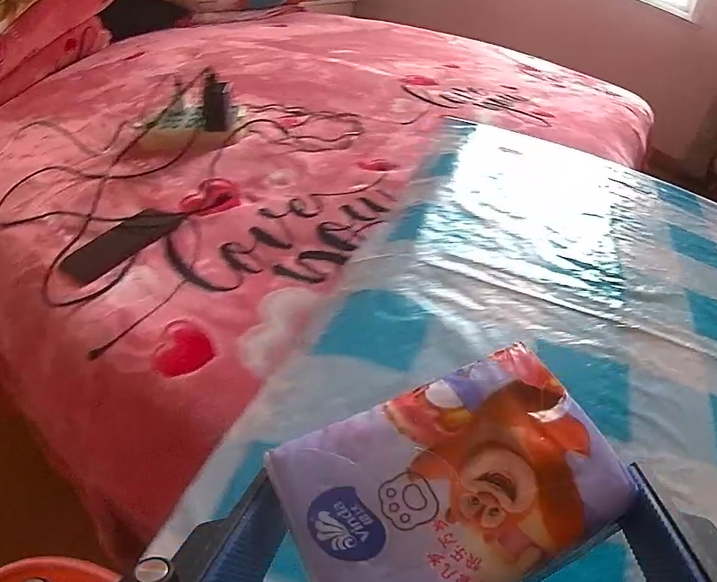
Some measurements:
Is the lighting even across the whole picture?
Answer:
No, there is a bright glare on the shiny checked sheet while other areas are dimmer.
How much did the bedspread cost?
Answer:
Can't tell from the photo.
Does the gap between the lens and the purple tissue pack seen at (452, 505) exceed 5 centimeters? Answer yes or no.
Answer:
Yes
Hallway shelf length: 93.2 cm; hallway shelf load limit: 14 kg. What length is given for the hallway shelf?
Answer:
The hallway shelf's length is given as 93.2 cm.
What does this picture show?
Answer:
A gripper holds a purple tissue pack with a cartoon character on it over a shiny blue and white checked cover, beside a bed with a pink heart-patterned bedspread and some black cables on it.
